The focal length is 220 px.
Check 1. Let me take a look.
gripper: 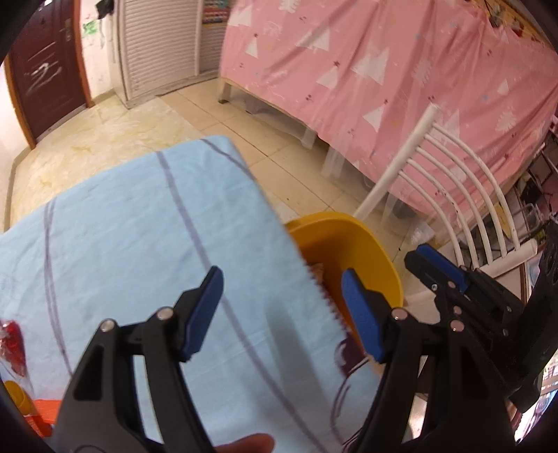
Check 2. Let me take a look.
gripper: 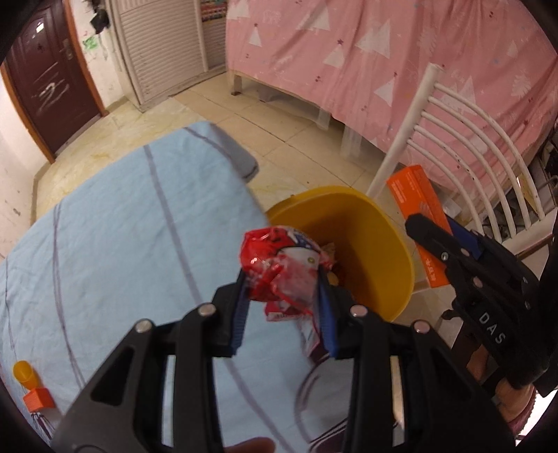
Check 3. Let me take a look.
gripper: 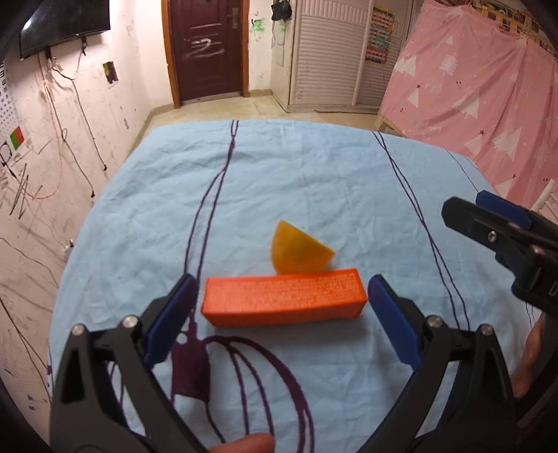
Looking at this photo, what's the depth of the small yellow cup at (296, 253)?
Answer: 4.8 in
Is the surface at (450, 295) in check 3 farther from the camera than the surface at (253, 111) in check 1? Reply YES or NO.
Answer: NO
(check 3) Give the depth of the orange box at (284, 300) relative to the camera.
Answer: 4.2 in
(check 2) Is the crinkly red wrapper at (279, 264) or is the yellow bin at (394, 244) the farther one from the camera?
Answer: the yellow bin
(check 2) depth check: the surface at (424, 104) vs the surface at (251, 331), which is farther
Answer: the surface at (424, 104)
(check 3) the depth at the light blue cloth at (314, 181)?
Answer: 8.1 in
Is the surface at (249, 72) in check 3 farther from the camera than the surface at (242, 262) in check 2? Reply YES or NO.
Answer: YES
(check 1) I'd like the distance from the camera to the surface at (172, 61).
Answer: 53.4 in
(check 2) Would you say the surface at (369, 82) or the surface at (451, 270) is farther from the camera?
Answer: the surface at (369, 82)
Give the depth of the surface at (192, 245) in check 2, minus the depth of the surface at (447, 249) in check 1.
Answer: -35.4 in
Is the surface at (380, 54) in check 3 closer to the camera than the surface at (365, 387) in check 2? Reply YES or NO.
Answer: NO
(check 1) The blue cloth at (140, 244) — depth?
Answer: 6.0 in
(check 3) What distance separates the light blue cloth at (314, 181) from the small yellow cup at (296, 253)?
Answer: 4.1 in
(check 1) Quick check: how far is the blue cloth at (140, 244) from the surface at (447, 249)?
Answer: 58.7 in
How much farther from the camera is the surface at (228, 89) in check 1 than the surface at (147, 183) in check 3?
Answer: 52.1 in
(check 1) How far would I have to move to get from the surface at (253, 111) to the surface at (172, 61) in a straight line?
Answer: 38.6 in
